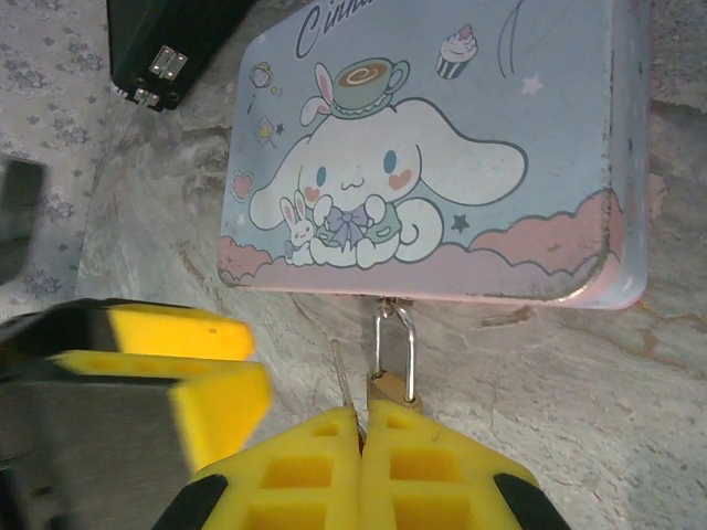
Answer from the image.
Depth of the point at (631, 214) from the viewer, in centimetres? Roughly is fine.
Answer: 11 cm.
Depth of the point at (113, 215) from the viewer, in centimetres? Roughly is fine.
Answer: 55 cm.
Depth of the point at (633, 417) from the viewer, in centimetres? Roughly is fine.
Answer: 15 cm.
